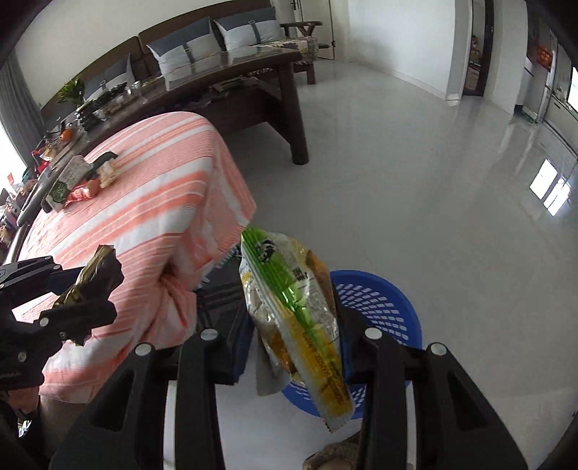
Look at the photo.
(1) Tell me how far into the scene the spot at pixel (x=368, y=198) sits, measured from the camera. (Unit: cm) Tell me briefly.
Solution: Estimated at 76.8 centimetres.
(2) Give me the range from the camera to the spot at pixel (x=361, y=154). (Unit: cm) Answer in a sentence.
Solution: It's about 91.7 centimetres away.
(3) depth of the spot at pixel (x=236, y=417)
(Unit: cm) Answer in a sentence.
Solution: The depth is 41.9 centimetres.
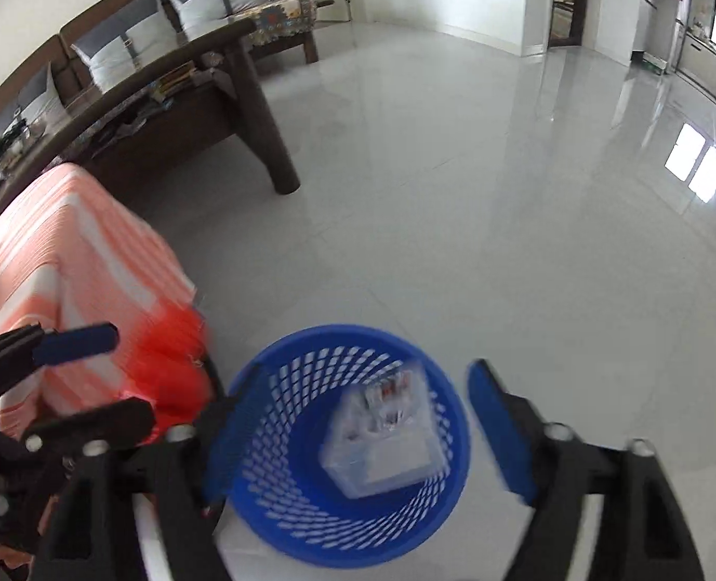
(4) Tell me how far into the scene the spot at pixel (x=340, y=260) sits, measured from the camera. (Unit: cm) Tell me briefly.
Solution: Estimated at 67.7 centimetres.
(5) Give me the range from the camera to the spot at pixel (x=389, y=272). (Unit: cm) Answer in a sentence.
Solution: It's about 64.8 centimetres away.
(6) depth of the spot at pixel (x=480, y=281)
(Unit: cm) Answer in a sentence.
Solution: The depth is 61.4 centimetres.
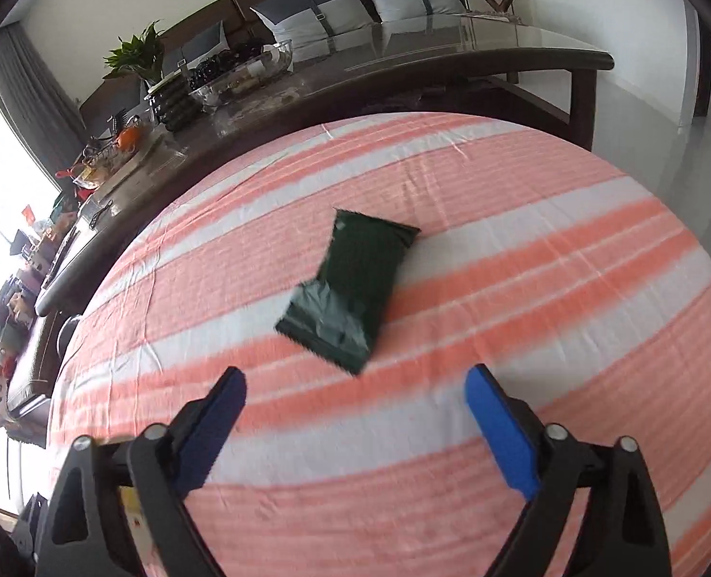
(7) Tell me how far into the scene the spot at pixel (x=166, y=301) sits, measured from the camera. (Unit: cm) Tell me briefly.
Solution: Estimated at 20.6 centimetres.
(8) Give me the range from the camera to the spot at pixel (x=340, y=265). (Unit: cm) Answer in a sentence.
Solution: It's about 14.6 centimetres away.
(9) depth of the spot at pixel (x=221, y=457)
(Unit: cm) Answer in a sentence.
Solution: The depth is 12.3 centimetres.
